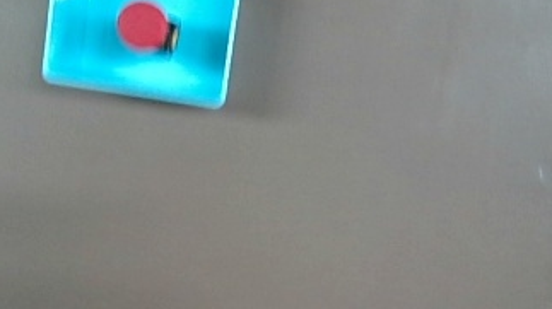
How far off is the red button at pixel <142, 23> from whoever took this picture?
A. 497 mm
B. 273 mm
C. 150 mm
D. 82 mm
A.
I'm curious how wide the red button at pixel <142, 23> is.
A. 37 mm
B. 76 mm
A.
